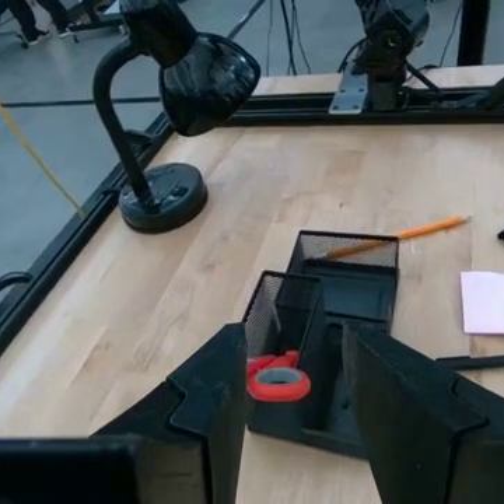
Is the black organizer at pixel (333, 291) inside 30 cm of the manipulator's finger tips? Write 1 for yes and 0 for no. 0
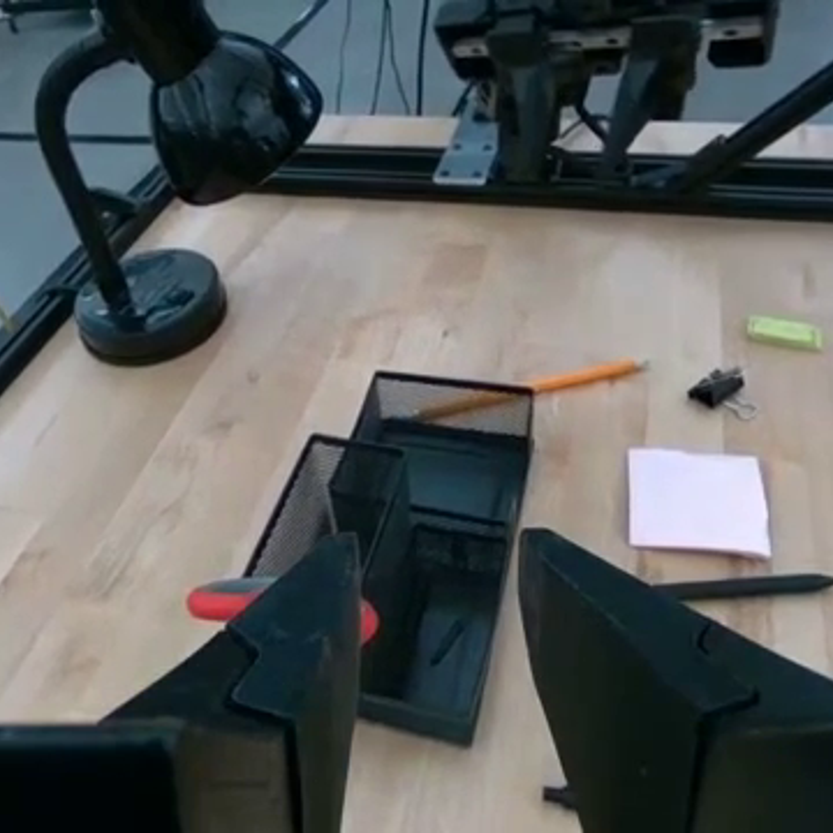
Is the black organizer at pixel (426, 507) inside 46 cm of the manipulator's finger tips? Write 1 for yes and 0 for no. 1
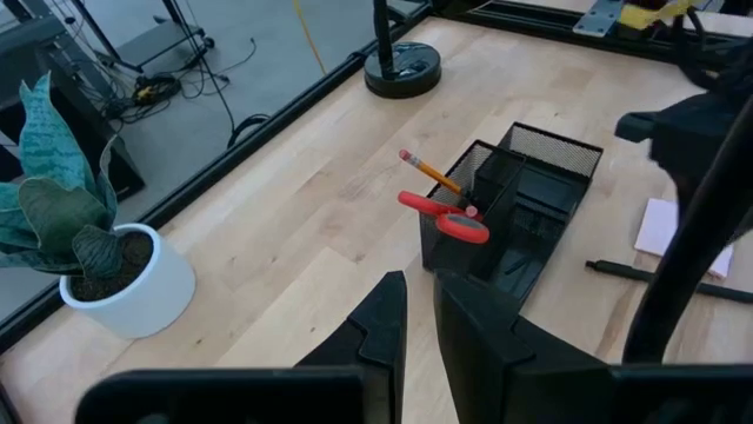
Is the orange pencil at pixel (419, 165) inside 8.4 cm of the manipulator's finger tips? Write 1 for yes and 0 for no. 0
